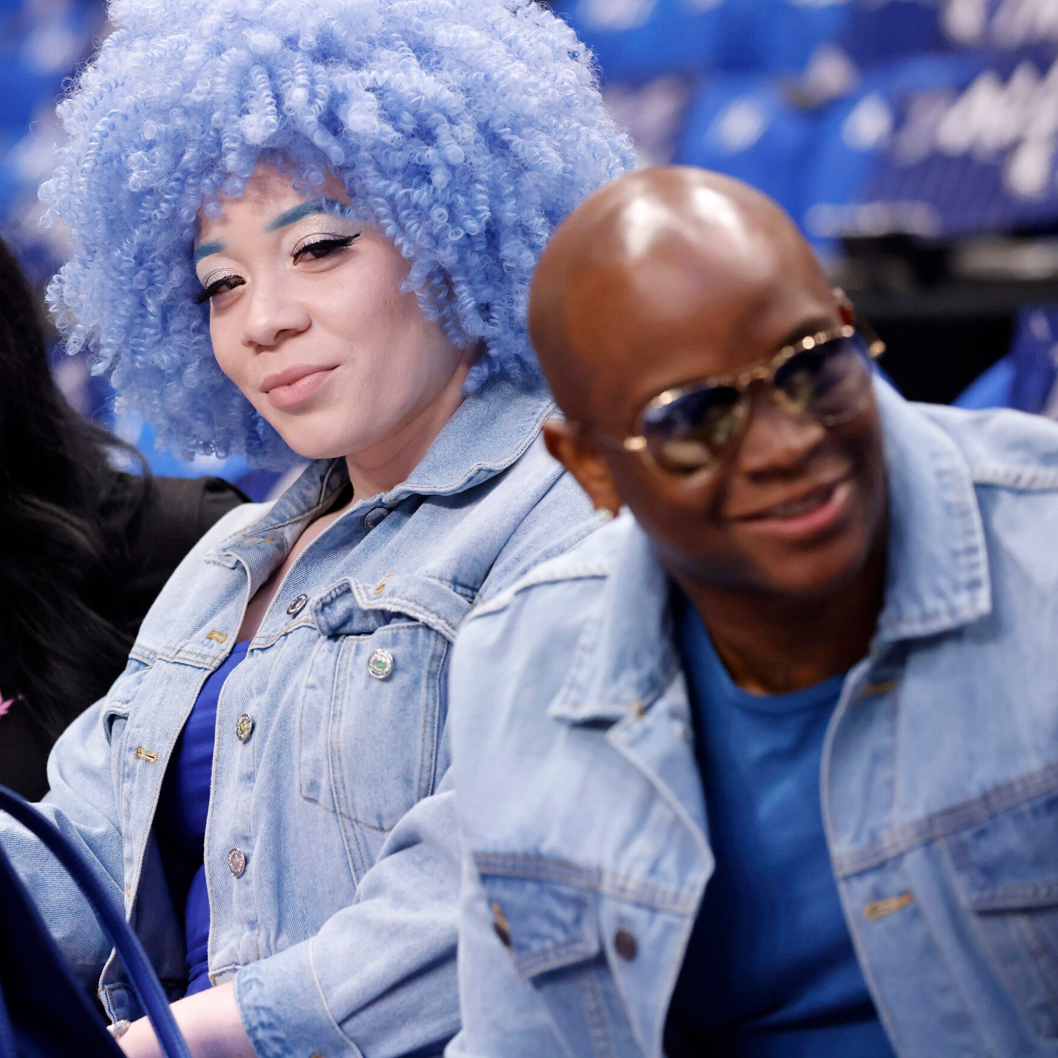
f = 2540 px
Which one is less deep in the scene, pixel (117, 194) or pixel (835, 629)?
Pretty sure it's pixel (835, 629).
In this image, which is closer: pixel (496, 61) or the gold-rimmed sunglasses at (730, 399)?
The gold-rimmed sunglasses at (730, 399) is nearer.
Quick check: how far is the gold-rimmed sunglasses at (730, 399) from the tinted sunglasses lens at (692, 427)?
Best guess: 0.7 in.
